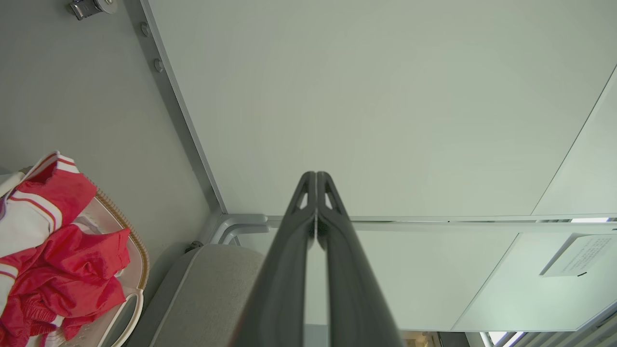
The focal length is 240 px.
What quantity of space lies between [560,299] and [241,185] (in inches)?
66.25

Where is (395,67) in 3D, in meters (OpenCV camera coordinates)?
(0.225, -0.302, 0.615)

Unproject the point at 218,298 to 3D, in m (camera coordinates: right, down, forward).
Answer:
(-0.240, 0.304, 0.608)

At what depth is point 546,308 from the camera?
1.20 metres

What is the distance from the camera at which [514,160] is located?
2.364 feet

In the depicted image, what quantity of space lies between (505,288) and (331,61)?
1.32 metres

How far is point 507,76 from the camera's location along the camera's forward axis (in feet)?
1.91

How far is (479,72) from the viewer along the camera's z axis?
588mm

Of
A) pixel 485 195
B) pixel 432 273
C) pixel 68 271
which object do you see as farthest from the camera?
pixel 432 273

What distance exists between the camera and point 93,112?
52.0 centimetres

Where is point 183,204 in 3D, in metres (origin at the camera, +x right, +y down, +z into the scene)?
(-0.458, 0.078, 0.842)

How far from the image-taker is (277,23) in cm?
57.9

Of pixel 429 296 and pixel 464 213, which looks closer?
pixel 464 213

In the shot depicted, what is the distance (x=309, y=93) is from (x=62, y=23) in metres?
0.57

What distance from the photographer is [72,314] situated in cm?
34.6

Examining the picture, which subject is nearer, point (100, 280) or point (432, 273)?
point (100, 280)

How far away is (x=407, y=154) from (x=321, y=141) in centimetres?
28.1

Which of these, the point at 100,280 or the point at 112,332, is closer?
the point at 100,280

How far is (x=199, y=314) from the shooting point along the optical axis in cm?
57.4

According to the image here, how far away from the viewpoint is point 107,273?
1.299ft

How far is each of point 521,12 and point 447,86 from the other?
21.1 cm

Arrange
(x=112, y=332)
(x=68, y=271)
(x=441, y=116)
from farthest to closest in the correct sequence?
1. (x=441, y=116)
2. (x=112, y=332)
3. (x=68, y=271)

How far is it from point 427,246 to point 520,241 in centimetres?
35.0
